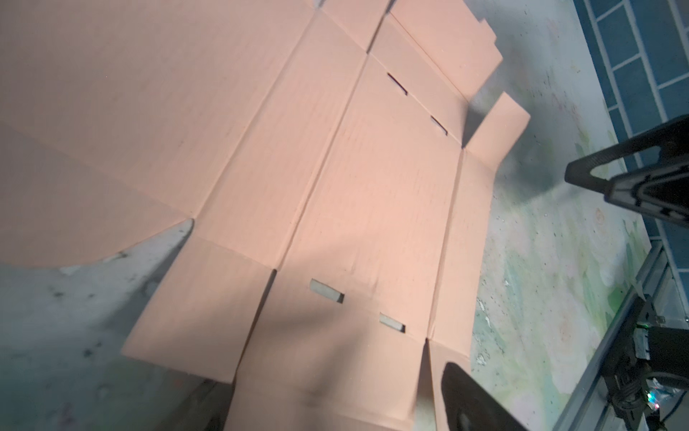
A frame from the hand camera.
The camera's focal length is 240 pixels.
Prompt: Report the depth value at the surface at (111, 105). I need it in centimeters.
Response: 9.3 cm

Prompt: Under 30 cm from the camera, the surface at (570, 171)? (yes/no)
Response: yes

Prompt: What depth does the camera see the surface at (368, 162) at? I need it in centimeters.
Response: 14.7 cm

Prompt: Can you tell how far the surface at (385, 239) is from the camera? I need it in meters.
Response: 0.145 m

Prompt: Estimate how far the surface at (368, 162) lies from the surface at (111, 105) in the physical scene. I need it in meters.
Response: 0.119 m

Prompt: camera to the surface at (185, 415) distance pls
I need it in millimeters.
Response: 70 mm

